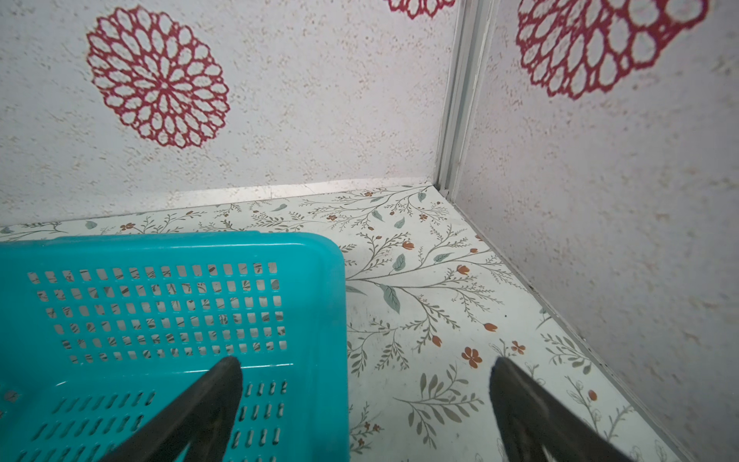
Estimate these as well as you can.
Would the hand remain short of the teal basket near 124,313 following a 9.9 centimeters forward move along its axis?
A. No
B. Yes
A

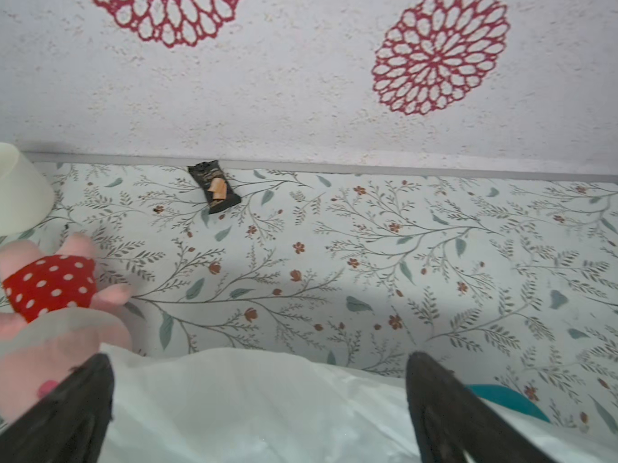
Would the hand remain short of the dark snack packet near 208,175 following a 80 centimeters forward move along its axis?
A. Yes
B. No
B

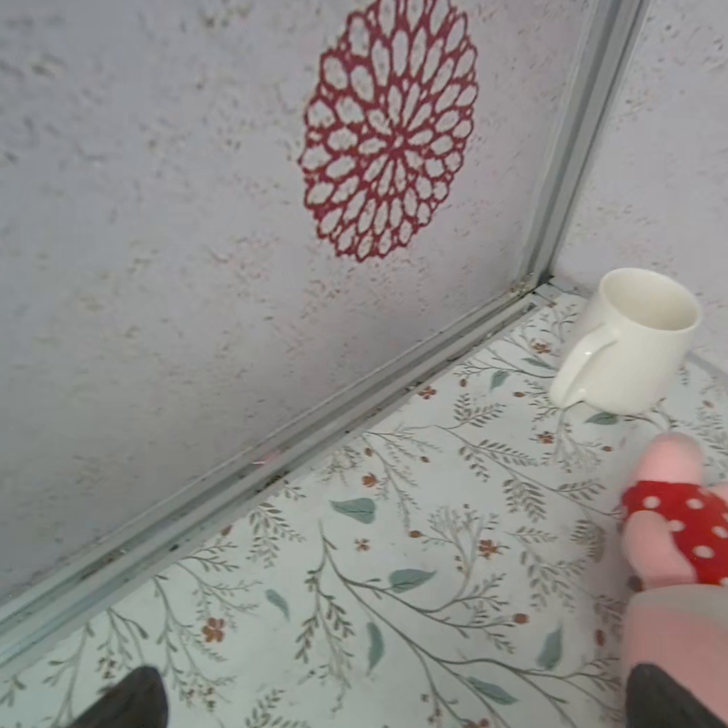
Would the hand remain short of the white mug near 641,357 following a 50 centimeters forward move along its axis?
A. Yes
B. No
B

